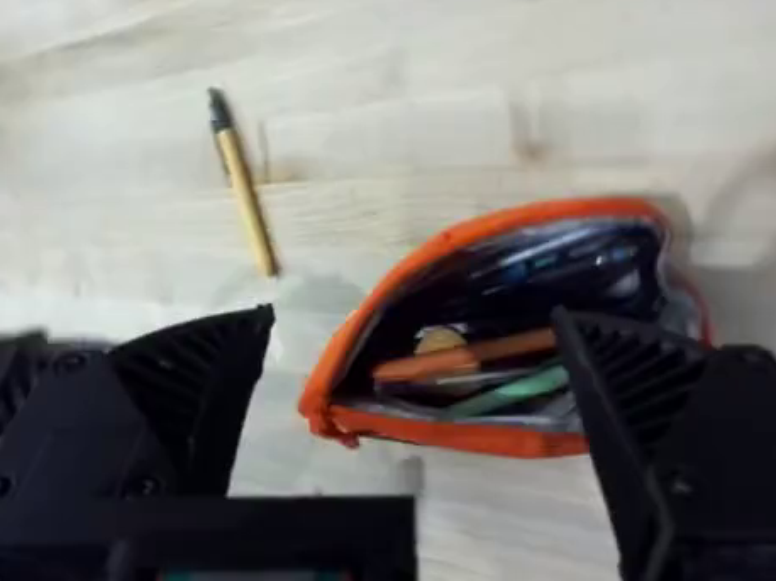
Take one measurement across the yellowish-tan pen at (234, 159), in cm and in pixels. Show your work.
True span ≈ 14.9 cm
Edges: (211, 88), (273, 276)
Span in pixels = √((273 - 211)² + (276 - 88)²) = 198 px
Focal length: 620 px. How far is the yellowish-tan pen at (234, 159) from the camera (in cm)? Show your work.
Distance from the camera = focal length × true span / span in pixels = 620 × 14.9 / 198 = 46.7 cm
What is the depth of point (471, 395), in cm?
34.0
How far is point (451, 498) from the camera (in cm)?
39.2
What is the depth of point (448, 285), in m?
0.34
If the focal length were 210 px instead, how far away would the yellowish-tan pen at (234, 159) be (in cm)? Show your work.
Distance from the camera = focal length × true span / span in pixels = 210 × 14.9 / 198 = 15.8 cm
